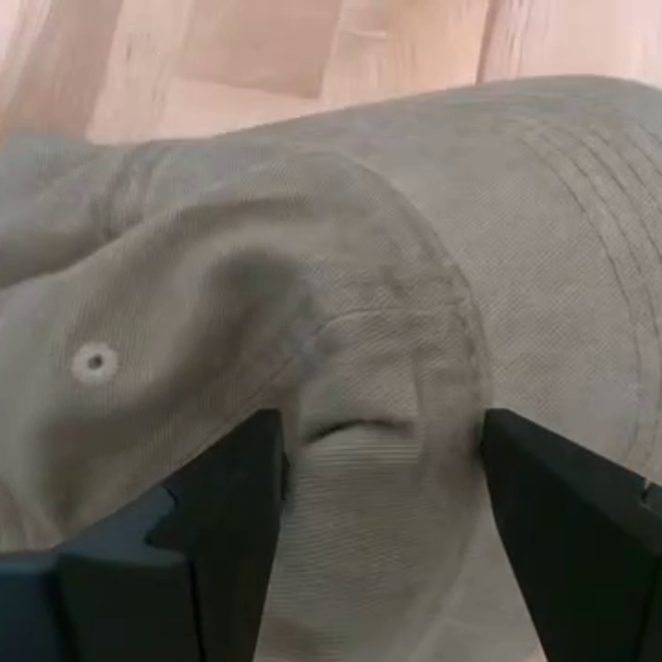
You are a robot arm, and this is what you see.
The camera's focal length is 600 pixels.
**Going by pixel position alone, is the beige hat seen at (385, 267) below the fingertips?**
No.

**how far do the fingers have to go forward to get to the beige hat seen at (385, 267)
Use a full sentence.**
Looking down the gripper's axis, the fingertips are behind the beige hat by 0.4 inches.

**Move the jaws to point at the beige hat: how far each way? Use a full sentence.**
The horizontal and vertical correction to target the beige hat is 0.0 inches left and 1.2 inches up.

